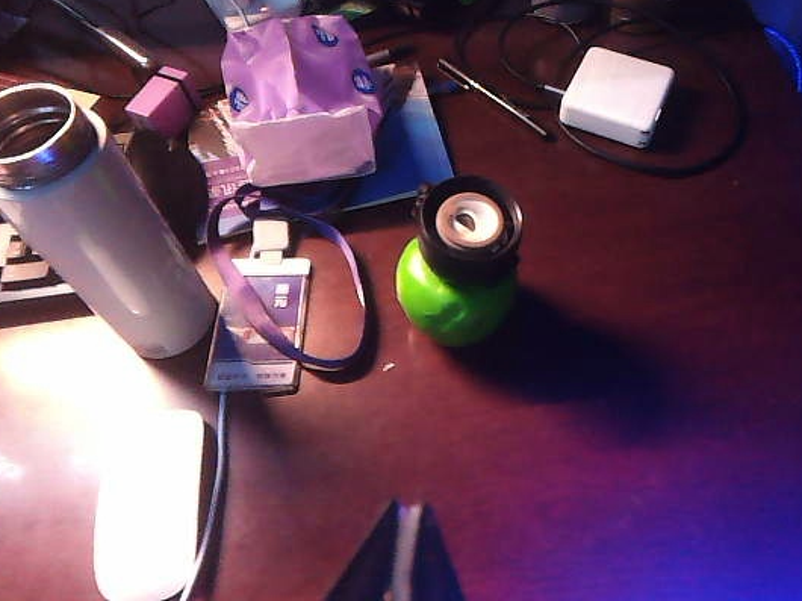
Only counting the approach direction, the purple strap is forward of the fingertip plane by 35 cm.
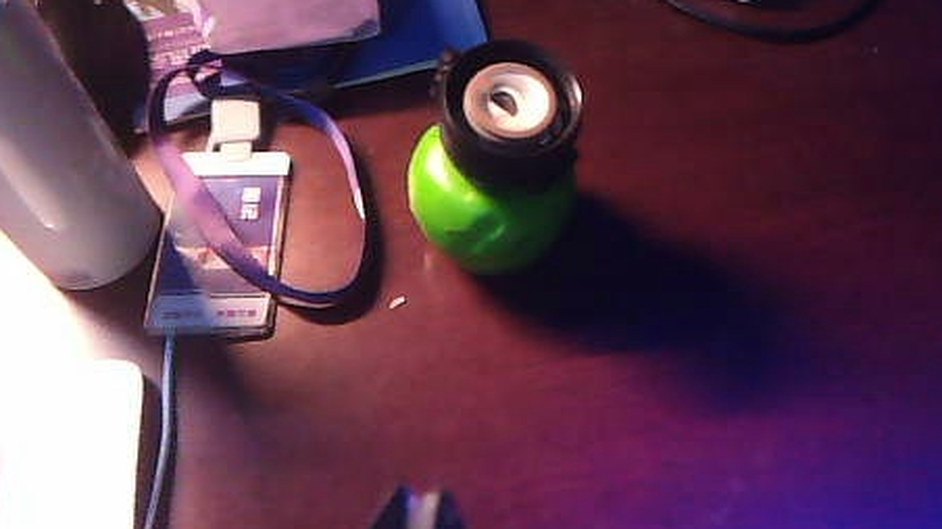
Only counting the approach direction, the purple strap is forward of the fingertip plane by 35 cm.
